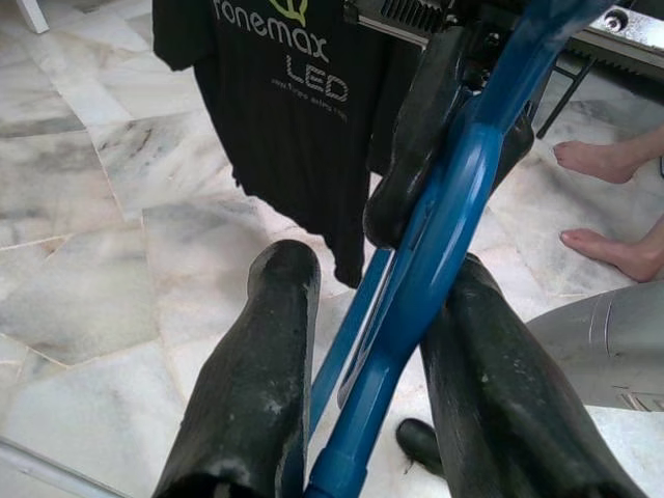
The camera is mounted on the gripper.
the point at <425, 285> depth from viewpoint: 7.2 cm
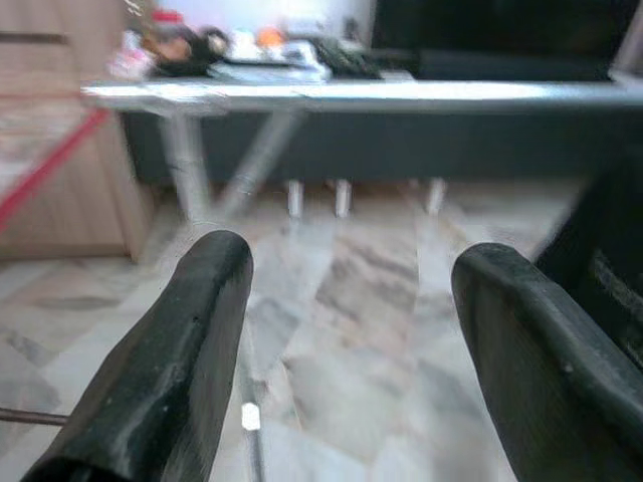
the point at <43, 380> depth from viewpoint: 92.4 cm
